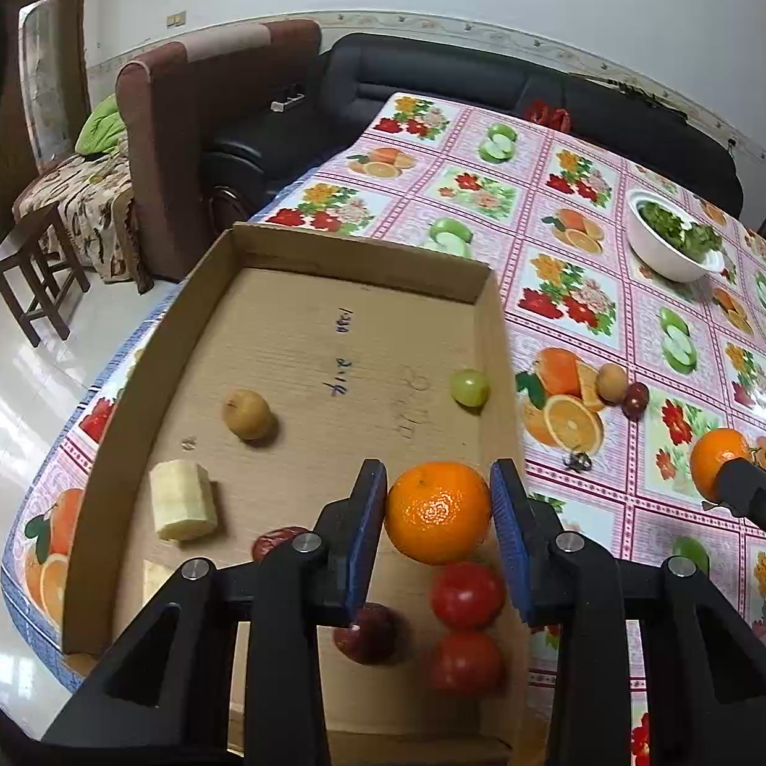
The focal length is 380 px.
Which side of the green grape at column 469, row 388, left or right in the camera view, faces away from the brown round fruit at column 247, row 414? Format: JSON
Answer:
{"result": "right"}
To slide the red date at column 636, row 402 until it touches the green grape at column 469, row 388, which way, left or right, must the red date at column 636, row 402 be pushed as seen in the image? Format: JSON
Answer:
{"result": "left"}
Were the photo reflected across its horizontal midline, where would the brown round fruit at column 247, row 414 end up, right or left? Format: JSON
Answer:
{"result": "left"}
